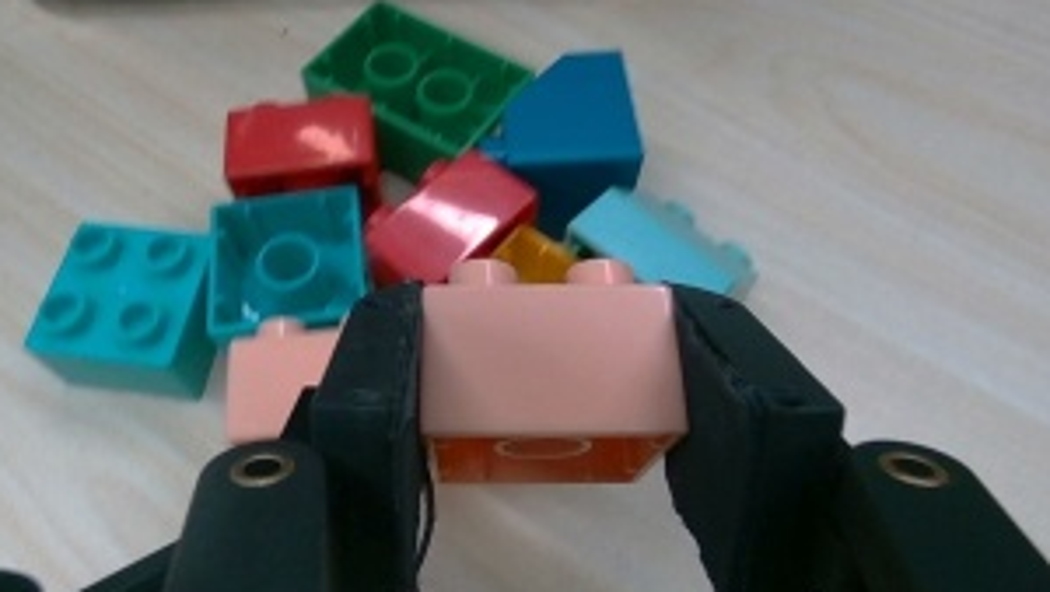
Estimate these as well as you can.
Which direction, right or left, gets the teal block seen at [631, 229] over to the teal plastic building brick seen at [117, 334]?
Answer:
left
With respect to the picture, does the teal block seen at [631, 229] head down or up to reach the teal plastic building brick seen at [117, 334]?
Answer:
down
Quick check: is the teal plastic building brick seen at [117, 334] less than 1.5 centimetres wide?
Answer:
no
